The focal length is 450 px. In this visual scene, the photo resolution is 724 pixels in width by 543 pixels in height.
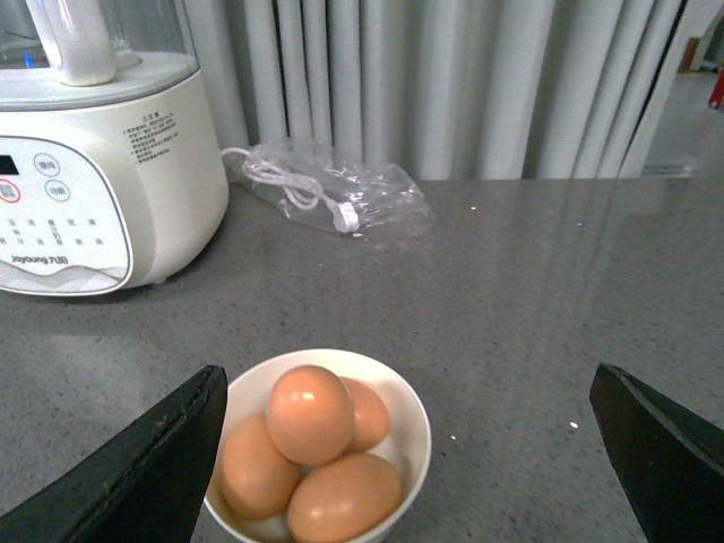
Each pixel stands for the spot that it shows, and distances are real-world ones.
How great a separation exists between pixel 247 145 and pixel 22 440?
42.1 centimetres

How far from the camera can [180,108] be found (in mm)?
361

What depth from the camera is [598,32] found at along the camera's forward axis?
50.6 cm

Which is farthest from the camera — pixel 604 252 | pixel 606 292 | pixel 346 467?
pixel 604 252

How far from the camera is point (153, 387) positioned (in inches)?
12.30

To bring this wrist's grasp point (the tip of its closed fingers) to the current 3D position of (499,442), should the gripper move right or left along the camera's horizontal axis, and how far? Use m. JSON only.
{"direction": "right", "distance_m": 0.076}

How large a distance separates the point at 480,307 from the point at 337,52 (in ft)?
1.098

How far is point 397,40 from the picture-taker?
52.3 centimetres

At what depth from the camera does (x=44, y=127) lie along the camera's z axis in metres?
0.294

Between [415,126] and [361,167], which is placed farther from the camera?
[415,126]

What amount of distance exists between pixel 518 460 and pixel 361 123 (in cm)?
44.0

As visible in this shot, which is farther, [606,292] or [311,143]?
[311,143]

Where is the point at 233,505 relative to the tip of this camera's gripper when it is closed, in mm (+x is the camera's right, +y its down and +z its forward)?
(-68, 84, 109)

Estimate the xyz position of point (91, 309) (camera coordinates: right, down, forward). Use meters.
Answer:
(-0.235, 0.028, 0.386)

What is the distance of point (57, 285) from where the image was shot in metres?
0.360

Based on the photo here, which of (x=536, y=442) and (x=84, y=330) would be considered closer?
(x=536, y=442)

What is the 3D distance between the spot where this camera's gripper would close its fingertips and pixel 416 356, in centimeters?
24.1

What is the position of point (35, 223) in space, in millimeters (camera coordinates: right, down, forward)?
(-241, -40, 328)

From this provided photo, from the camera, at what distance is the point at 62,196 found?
317 millimetres

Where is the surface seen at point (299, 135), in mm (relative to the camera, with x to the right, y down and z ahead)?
(-80, -179, 567)

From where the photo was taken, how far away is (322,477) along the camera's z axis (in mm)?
210

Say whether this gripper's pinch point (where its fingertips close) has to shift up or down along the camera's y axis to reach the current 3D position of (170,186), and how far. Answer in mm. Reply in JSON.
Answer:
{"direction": "up", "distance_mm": 96}

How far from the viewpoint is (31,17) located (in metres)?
0.328

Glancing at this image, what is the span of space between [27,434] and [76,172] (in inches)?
6.86

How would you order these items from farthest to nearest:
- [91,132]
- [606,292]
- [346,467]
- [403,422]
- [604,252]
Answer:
[604,252] > [606,292] > [91,132] > [403,422] > [346,467]

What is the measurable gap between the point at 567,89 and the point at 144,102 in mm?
485

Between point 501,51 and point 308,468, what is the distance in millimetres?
522
